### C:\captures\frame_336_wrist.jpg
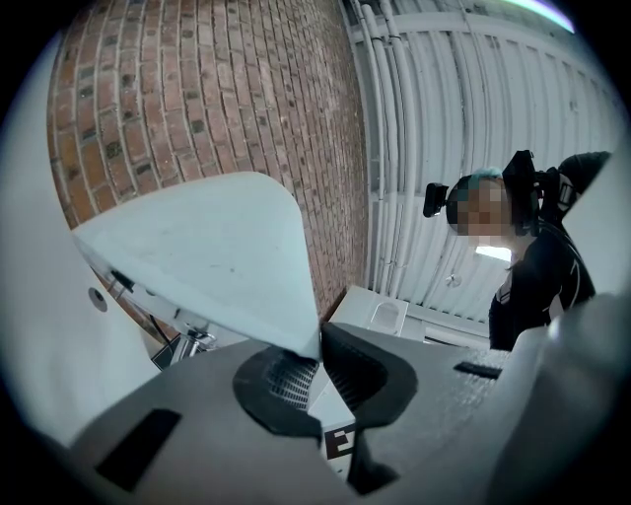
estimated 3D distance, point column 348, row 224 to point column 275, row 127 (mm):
887
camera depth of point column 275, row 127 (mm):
477
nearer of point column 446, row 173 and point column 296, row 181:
point column 296, row 181
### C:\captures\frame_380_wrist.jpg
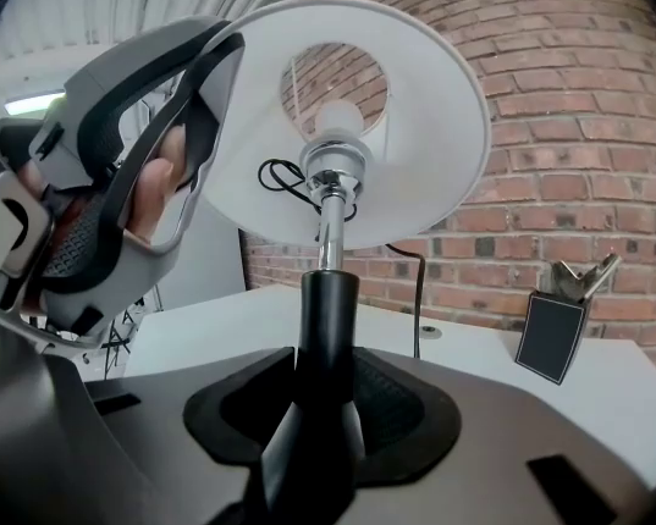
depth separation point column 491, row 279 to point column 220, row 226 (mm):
634
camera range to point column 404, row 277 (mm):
463
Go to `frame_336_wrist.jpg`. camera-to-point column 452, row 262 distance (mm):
1603
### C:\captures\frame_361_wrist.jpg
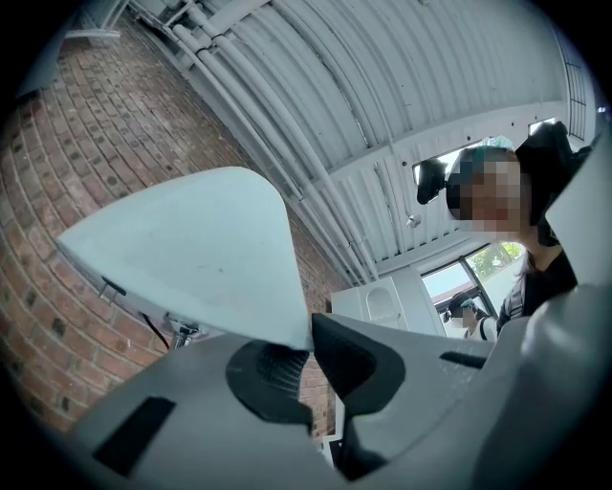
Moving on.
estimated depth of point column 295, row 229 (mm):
1299
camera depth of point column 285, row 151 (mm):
1004
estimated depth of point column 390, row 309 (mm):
907
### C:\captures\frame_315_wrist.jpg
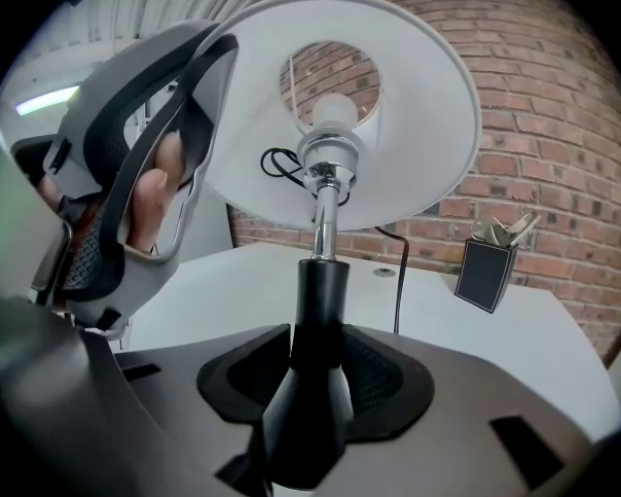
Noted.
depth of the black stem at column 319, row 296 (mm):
95
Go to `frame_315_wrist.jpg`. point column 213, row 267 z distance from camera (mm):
538
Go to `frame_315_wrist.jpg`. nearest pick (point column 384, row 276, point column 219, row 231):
point column 384, row 276
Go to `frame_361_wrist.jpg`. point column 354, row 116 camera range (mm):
1091
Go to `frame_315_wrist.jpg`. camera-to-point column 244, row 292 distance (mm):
351
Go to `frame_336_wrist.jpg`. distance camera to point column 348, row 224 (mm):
1210
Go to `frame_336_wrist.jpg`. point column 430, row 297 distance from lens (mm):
2059
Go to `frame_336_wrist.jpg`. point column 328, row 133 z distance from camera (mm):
748
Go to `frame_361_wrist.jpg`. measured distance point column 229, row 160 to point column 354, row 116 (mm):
1204
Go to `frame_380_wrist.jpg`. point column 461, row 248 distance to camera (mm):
359
